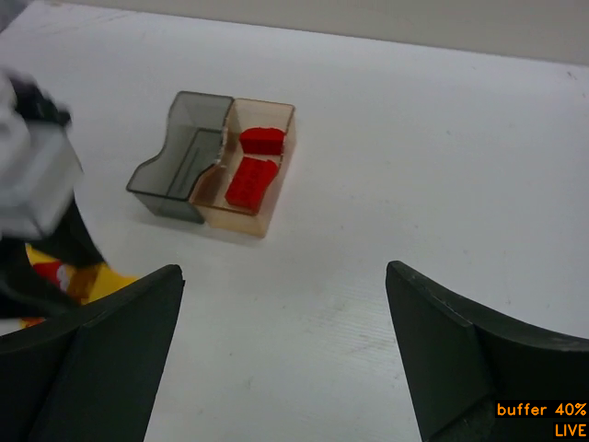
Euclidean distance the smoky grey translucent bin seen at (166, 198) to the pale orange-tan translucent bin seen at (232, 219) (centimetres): 7.6
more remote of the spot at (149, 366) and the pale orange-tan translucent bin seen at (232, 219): pale orange-tan translucent bin seen at (232, 219)
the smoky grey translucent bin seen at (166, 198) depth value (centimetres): 40.0
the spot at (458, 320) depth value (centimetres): 8.5
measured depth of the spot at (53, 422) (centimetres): 7.1
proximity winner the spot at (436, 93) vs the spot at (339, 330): spot at (339, 330)
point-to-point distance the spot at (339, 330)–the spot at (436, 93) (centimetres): 36.5
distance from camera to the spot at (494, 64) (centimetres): 53.6
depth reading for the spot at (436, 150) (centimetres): 47.3
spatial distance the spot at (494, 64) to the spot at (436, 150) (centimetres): 19.2
